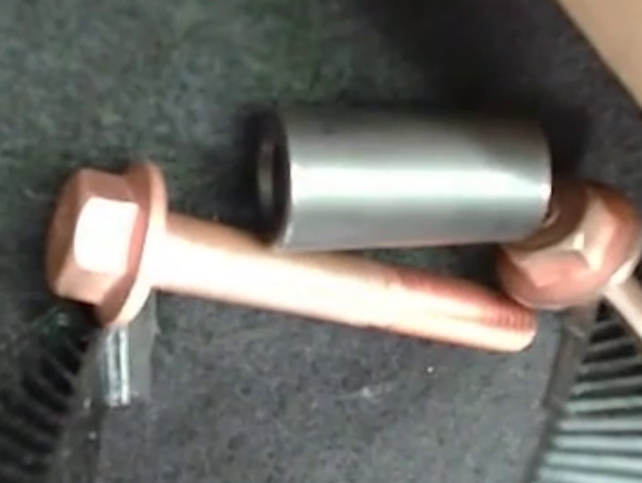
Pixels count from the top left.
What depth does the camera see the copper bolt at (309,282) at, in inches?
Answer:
About 5 in.
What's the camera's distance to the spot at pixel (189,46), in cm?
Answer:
Roughly 11 cm.
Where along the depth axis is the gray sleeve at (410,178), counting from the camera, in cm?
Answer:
Maybe 12 cm.
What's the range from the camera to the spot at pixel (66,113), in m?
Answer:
The camera is 0.11 m from the spot at pixel (66,113).
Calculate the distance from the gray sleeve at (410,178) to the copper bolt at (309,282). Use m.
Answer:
My estimate is 0.02 m.
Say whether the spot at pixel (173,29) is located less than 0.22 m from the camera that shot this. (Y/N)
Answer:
Y
